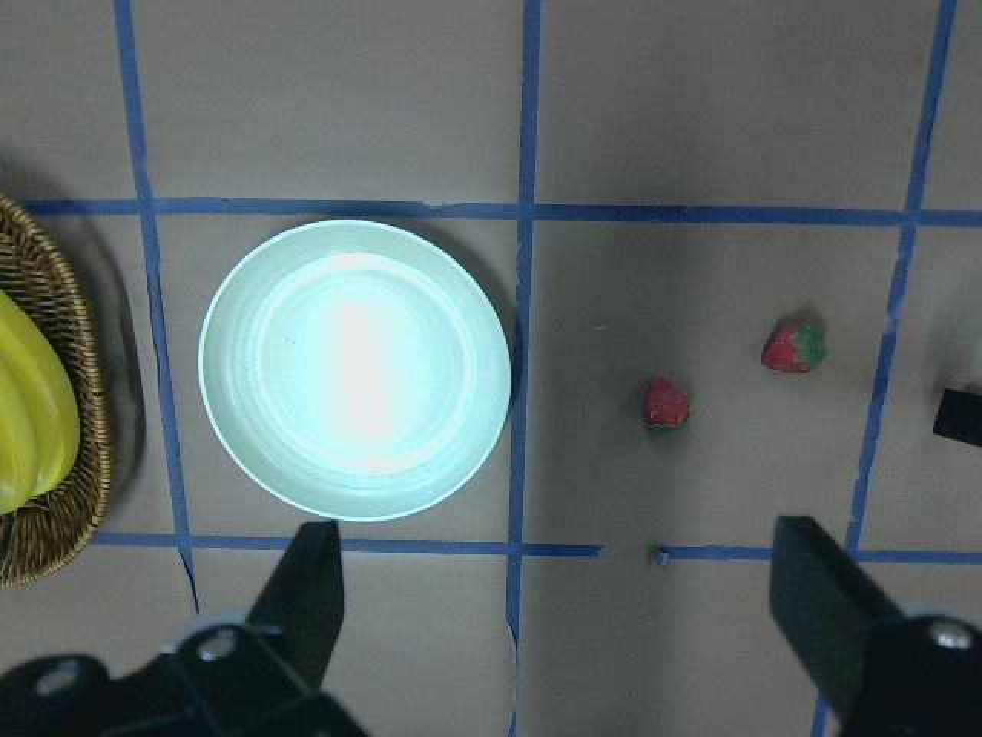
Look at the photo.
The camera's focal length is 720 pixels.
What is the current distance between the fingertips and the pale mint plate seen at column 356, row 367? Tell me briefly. roughly 330 mm
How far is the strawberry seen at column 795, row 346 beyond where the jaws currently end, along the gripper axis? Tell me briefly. That'd be 287 mm.
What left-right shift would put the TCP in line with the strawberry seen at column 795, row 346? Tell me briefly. It's 161 mm to the right.
